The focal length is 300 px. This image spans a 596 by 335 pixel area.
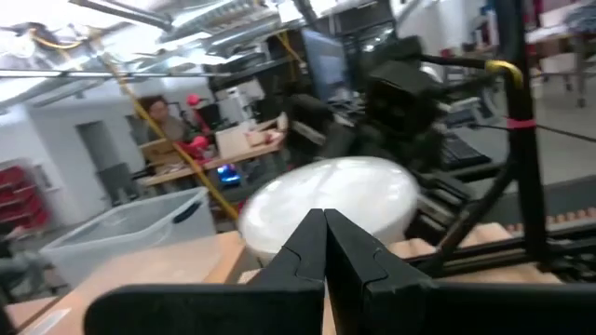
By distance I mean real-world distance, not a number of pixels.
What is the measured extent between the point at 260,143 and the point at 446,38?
15.522 ft

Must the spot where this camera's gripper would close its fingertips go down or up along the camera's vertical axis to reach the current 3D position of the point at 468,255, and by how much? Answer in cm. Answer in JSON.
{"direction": "down", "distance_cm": 17.7}

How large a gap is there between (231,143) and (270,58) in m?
3.619

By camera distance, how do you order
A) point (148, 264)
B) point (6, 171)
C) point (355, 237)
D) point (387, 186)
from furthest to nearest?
1. point (6, 171)
2. point (148, 264)
3. point (387, 186)
4. point (355, 237)

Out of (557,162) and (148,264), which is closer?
(148,264)

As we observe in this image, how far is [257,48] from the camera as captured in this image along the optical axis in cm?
547.6

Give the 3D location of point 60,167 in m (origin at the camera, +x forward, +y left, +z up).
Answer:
(5.132, 4.136, 0.053)

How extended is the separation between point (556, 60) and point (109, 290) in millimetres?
5245

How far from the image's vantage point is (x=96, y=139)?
5412 mm

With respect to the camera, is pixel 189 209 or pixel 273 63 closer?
pixel 189 209

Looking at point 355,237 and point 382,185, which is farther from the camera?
point 382,185

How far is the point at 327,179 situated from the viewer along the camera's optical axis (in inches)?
6.31

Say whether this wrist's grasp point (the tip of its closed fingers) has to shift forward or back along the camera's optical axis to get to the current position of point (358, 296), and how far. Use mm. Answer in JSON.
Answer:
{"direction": "back", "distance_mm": 42}

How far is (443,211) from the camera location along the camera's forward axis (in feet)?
0.764

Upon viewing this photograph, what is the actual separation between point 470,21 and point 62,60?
6360mm

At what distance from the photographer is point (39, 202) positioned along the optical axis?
5.064 m

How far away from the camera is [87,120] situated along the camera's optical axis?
5.308 metres

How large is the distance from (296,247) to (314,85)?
3.211 feet

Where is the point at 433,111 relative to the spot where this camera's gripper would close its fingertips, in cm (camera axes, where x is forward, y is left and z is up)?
(13.4, -9.8, 6.7)

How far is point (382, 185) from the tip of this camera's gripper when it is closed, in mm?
45

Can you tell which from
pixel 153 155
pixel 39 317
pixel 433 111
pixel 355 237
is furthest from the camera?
pixel 153 155

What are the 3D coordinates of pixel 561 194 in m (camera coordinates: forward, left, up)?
(2.201, -1.925, -0.177)

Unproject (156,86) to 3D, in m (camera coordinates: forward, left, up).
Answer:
(5.214, 2.495, 1.463)

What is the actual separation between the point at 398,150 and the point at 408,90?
4.8 centimetres

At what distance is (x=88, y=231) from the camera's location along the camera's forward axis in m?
0.998

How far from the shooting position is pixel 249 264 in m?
1.034

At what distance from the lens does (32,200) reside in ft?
16.475
